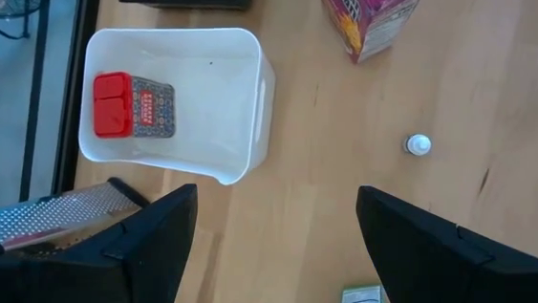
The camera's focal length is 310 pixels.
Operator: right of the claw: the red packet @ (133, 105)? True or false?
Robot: false
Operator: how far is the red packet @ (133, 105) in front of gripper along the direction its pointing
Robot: 213 millimeters
